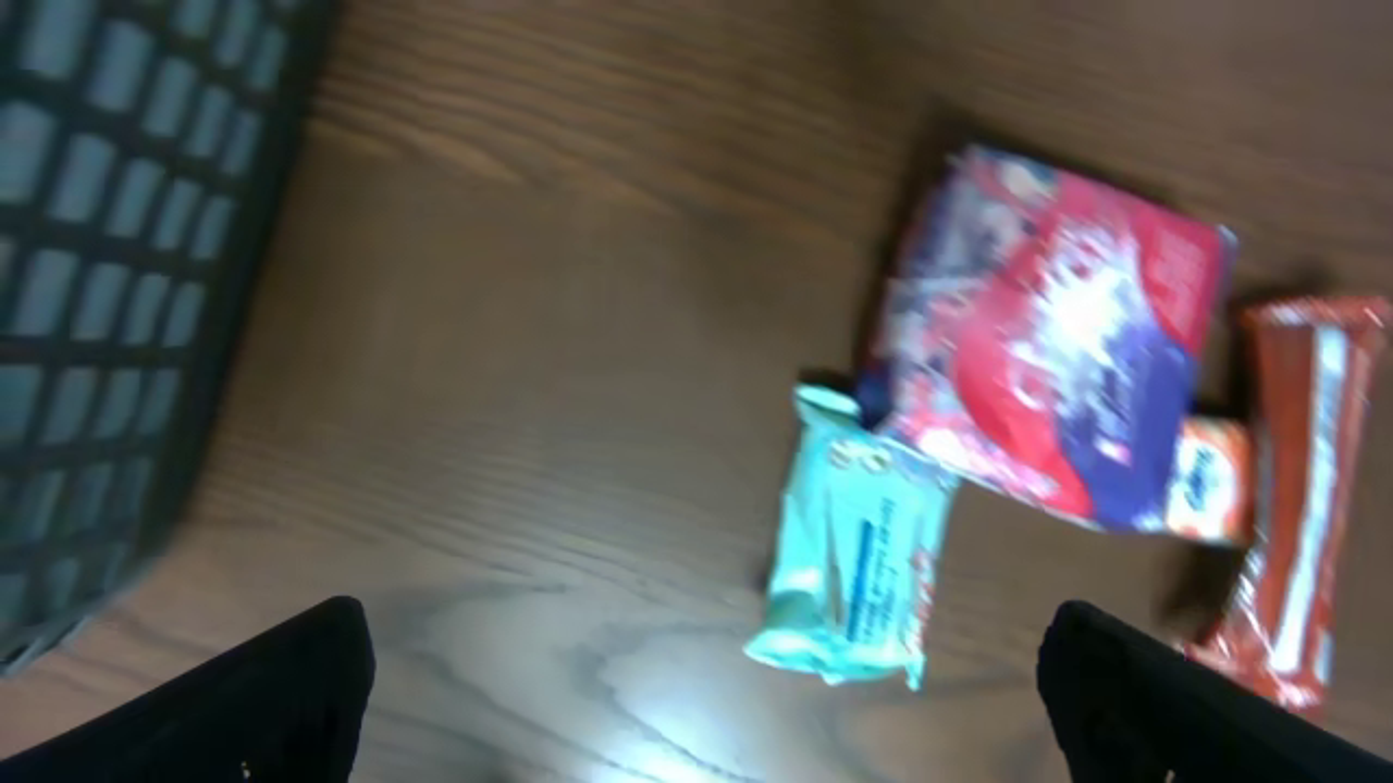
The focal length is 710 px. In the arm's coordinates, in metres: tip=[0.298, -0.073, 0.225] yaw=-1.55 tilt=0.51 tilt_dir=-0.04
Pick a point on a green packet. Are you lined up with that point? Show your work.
Green packet: at (867, 492)
Spot straight below the gripper: (682, 490)
Gap right in the picture ≈ 0.078 m
Gap up in the picture ≈ 0.002 m
Picture right, in the arm's axes = (cos(yaw), sin(yaw)) = (cos(-1.55), sin(-1.55)) = (0.021, -1.000)
Picture up, in the arm's axes = (-sin(yaw), cos(yaw)) = (1.000, 0.021)
Move = gap right × picture right + gap up × picture up = 0.078 × (0.021, -1.000) + 0.002 × (1.000, 0.021) = (0.004, -0.078) m
New position = tip + move = (0.298, -0.073) + (0.004, -0.078) = (0.302, -0.151) m
Length of the move = √(0.004² + (-0.078)²) = 0.078 m
Lined up (within 0.02 m)? 0.078 ≥ 0.02, so no
